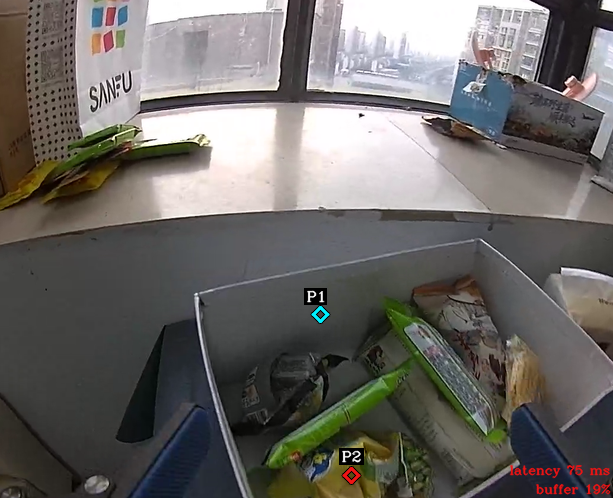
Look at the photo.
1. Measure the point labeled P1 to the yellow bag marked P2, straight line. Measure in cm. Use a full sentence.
Taking depth into account, the point labeled P1 and the yellow bag marked P2 are 14.7 cm apart.
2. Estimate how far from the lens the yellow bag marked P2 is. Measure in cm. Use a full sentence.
Looking through the camera, the yellow bag marked P2 is about 19.8 cm away.
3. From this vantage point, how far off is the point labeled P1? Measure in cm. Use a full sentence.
The distance from the camera to the point labeled P1 is 31.8 cm.
